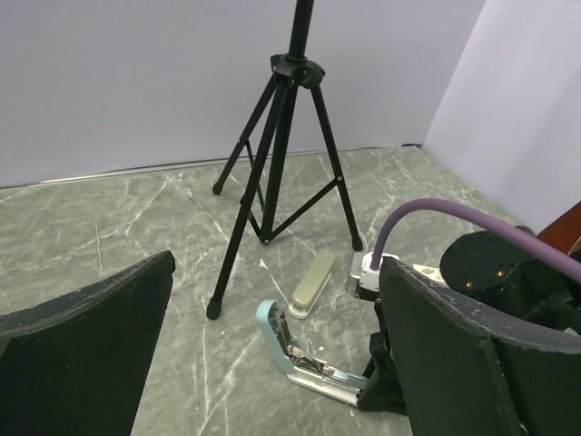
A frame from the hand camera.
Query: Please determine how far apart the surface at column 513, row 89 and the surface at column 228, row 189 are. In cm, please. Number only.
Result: 66.9
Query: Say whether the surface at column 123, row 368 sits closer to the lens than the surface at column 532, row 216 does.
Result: yes
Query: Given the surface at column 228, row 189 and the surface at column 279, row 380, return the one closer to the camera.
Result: surface at column 279, row 380
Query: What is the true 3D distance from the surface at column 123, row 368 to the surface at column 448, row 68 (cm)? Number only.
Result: 100.5
